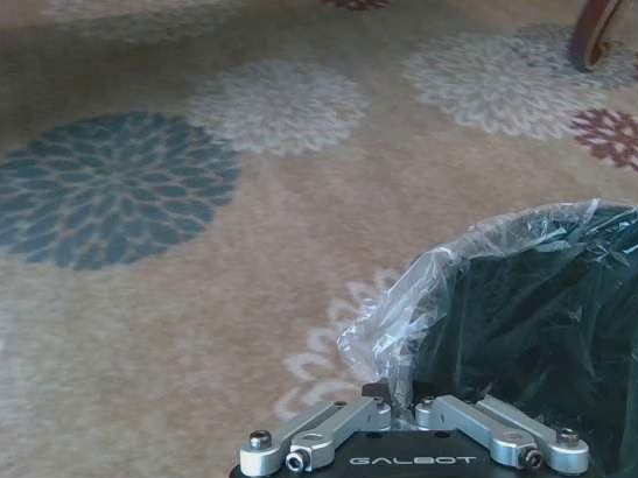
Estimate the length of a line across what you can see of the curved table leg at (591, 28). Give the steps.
Actual size: about 7.0 cm
Endpoints: (578, 22), (606, 35)
Size in pixels = sqrt((606 - 578)^2 + (35 - 22)^2) = 31 px
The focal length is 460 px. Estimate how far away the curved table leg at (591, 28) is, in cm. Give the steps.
Depth = focal length * actual size / size in pixels = 460 * 7.0 / 31 = 103.9 cm
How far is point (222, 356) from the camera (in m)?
0.55
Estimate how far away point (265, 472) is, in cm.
12.8
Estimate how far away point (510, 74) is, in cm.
103.5
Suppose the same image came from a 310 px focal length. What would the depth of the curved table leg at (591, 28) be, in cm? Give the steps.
Depth = focal length * actual size / size in pixels = 310 * 7.0 / 31 = 70.0 cm
